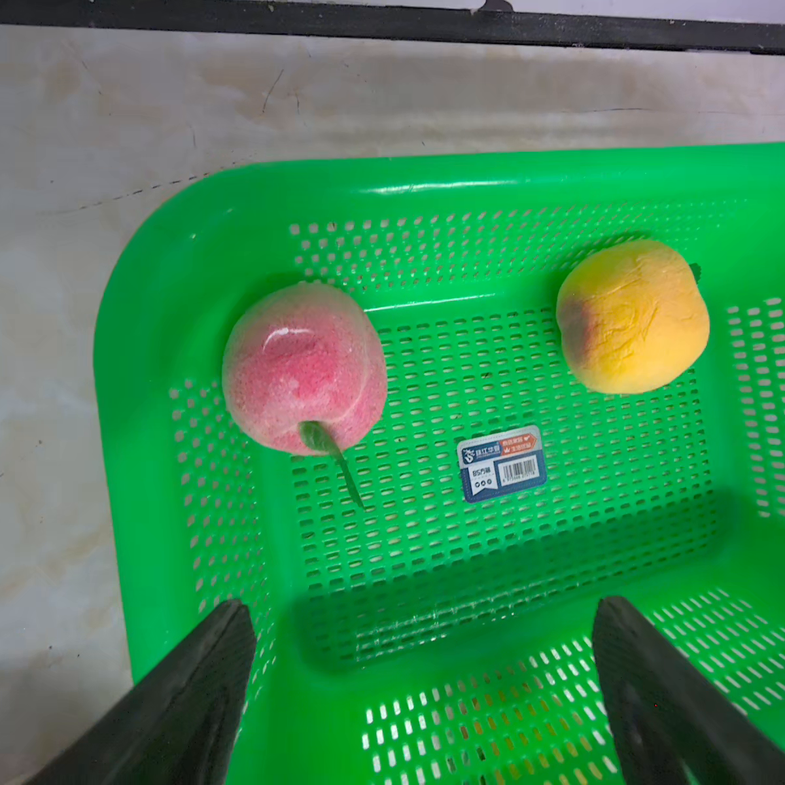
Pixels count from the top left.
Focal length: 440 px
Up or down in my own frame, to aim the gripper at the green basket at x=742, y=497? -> Move down.
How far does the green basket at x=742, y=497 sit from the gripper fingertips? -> My estimate: 30.1 cm.
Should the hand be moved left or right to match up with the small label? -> Going by the photo, right.
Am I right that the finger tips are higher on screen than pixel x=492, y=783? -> Yes.
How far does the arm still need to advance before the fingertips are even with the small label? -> 14.9 cm.
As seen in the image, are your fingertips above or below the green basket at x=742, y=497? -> The fingertips appear below the green basket at x=742, y=497 in the image.
